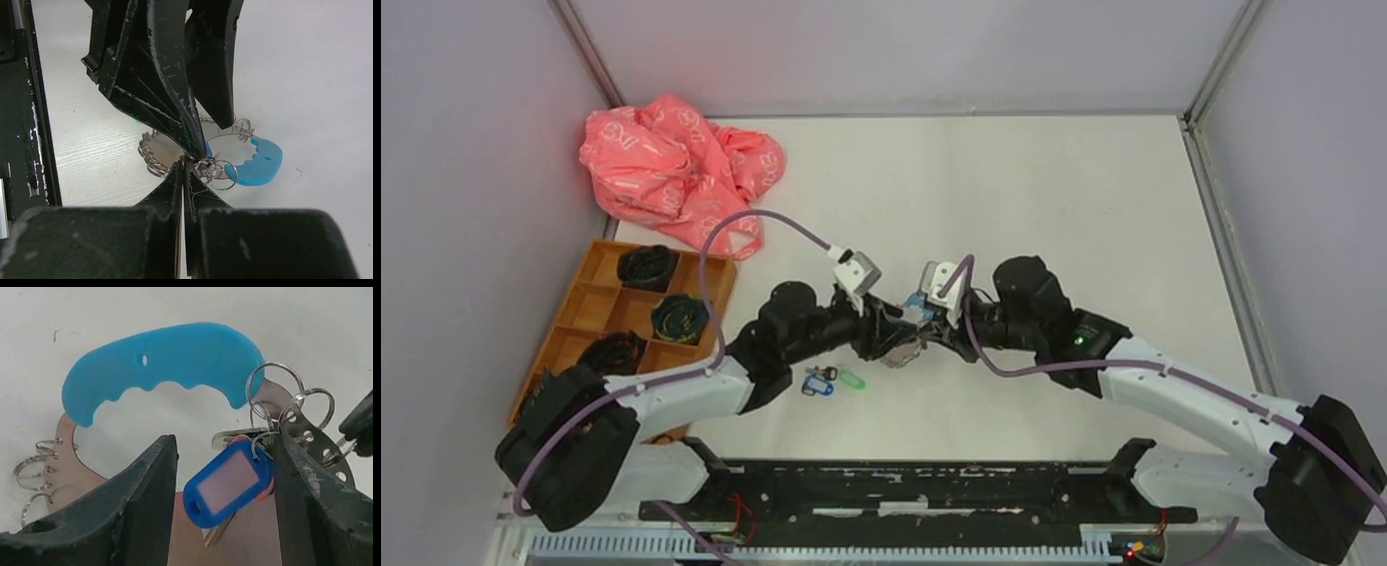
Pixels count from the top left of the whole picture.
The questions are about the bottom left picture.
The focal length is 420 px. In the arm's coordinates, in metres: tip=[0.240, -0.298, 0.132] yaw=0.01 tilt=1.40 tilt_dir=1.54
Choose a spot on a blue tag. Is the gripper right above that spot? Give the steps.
Blue tag: pixel (229, 486)
Spot straight below the gripper: (178, 516)
Gap right in the image ≈ 0.007 m
Gap up in the image ≈ -0.011 m (measured parallel to the ground, though from here the point appears above the landing spot)
Image right, in the arm's axes = (cos(yaw), sin(yaw)) = (cos(0.01), sin(0.01)) = (1.000, 0.010)
Image up, in the arm's axes = (-sin(yaw), cos(yaw)) = (-0.010, 1.000)
Move = gap right × image right + gap up × image up = 0.007 × (1.000, 0.010) + (-0.011) × (-0.010, 1.000) = (0.007, -0.011) m
New position = tip + move = (0.240, -0.298) + (0.007, -0.011) = (0.247, -0.309) m
Distance to move = √(0.007² + (-0.011)²) = 0.013 m
Lined up (within 0.02 m)? 0.013 < 0.02, so yes
